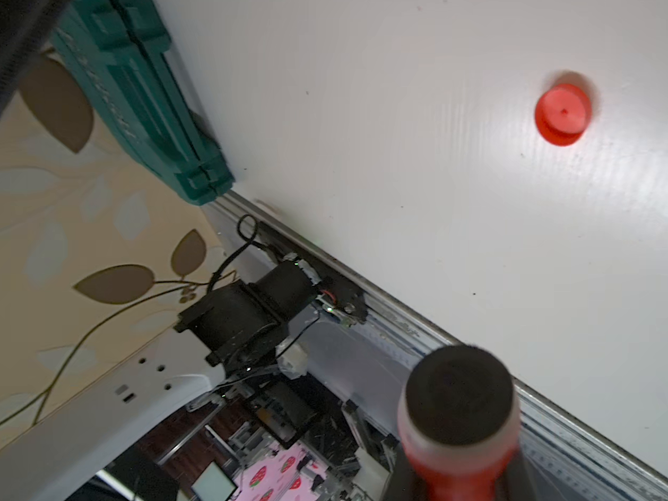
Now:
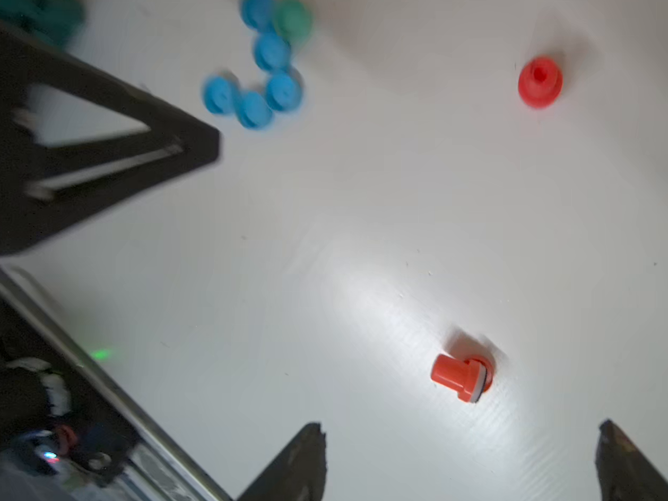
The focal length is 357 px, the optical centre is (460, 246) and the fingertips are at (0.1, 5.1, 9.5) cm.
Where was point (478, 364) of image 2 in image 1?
[570, 94]
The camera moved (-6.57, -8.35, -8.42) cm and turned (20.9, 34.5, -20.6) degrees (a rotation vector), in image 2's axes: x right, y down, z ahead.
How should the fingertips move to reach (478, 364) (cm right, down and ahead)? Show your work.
Match in image 1: (570, 94)
Lens distortion: small, but non-square pixels can throw off triangulation
Depth by eye ≈ 26.0 cm
Right of the camera ≈ 1.4 cm
Down from the camera ≈ 8.0 cm
From the fingertips = (right, down, depth) - fingertips = (1.4, 8.0, 26.0) - (0.1, 5.1, 9.5) = (1.3, 2.9, 16.5) cm
Is that point where the fingertips would close? no
